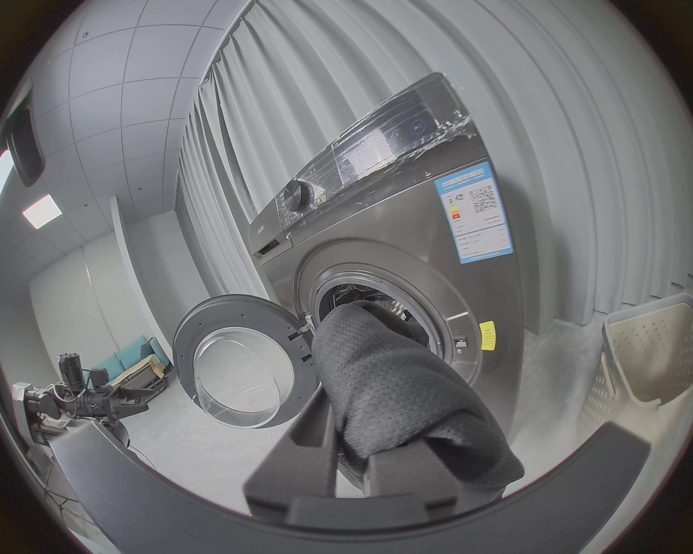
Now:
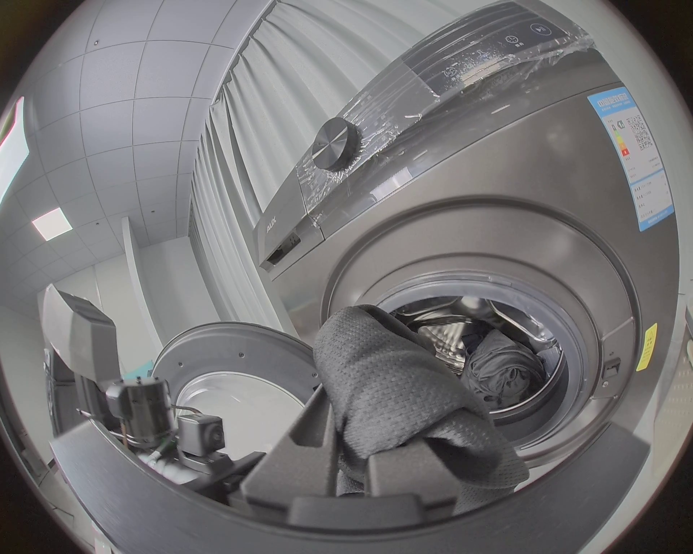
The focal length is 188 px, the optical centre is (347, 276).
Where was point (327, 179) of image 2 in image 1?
[293, 214]
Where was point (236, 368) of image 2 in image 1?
[239, 324]
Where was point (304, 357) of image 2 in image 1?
[282, 316]
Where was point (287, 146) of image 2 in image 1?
[274, 136]
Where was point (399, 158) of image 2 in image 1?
[327, 211]
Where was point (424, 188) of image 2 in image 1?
[339, 229]
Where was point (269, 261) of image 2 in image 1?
[259, 252]
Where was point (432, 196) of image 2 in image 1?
[343, 233]
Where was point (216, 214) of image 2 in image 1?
[206, 193]
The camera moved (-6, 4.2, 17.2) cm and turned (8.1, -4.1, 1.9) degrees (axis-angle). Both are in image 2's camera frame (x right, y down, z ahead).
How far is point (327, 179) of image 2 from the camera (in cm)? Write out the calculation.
Match in image 1: (293, 214)
Lens distortion: too large to triangulate
Depth ≈ 20.0 cm
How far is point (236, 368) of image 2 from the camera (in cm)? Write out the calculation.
Match in image 1: (239, 324)
Lens distortion: too large to triangulate
Depth ≈ 27.2 cm
